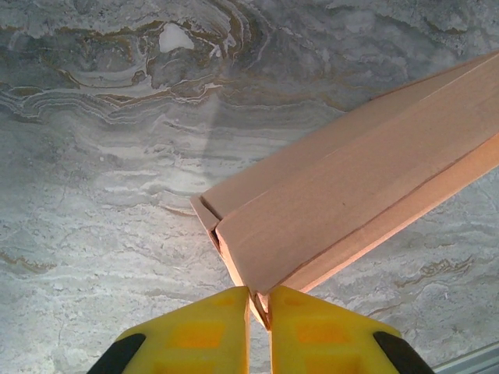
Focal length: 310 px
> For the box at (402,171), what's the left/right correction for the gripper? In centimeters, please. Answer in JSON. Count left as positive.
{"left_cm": -5.3}
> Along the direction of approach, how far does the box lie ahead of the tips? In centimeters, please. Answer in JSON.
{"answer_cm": 3.4}
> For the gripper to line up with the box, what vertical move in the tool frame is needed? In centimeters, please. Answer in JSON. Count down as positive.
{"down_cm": -2.9}
